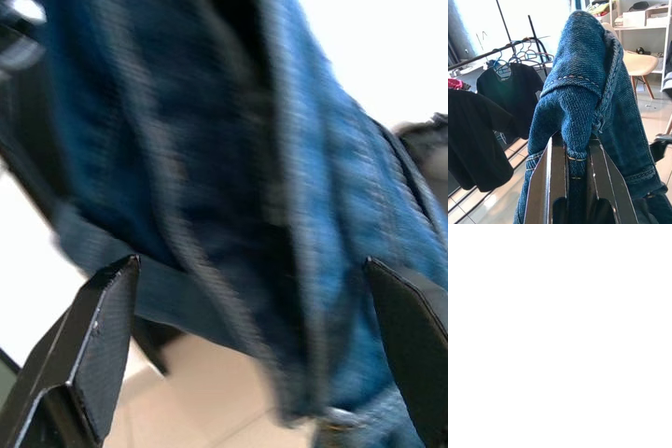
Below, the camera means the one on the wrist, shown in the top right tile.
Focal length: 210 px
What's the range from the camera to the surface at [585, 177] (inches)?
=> Roughly 3.1 inches
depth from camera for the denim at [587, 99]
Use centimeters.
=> Roughly 8.8 centimeters
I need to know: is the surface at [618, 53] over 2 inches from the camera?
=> Yes
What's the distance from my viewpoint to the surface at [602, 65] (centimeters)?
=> Roughly 10.3 centimeters
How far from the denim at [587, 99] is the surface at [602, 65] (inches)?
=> Roughly 1.0 inches
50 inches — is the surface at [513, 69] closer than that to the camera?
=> Yes
